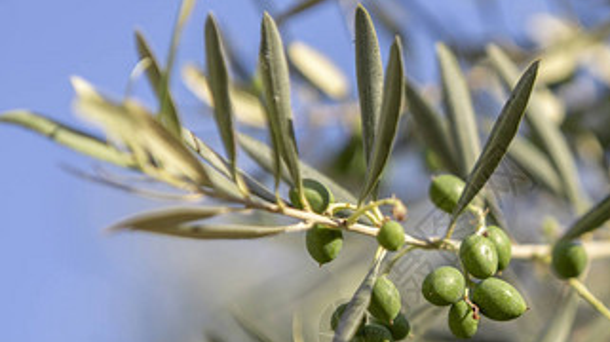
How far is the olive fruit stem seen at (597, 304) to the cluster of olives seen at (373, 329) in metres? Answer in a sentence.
It's about 0.098 meters.

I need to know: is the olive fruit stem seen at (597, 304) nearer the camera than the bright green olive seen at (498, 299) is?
no

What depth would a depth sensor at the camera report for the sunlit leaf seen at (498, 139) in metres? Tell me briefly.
Close to 0.412 meters.

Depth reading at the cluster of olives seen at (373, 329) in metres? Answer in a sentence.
It's about 0.400 meters away.

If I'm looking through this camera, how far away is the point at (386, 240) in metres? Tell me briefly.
Roughly 0.400 meters from the viewpoint.

